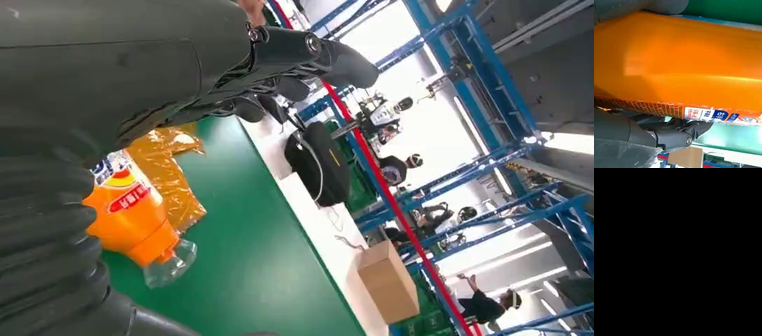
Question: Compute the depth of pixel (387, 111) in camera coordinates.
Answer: approx. 288 cm

